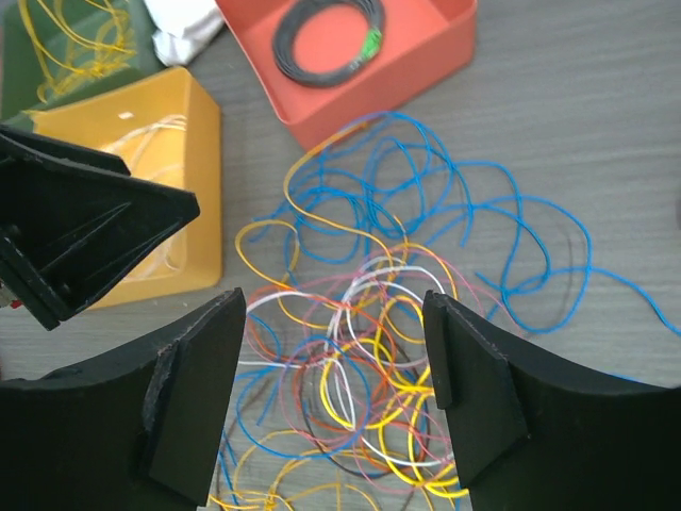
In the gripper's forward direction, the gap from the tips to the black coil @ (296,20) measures 38.5 cm.
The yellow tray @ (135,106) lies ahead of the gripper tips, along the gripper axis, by 29.9 cm.
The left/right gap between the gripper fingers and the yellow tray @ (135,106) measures 20.7 cm to the left.
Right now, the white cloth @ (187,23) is 42.1 cm from the gripper tips.
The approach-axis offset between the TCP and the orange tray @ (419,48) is 25.3 cm.
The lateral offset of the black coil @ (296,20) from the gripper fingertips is 4.7 cm to the left.
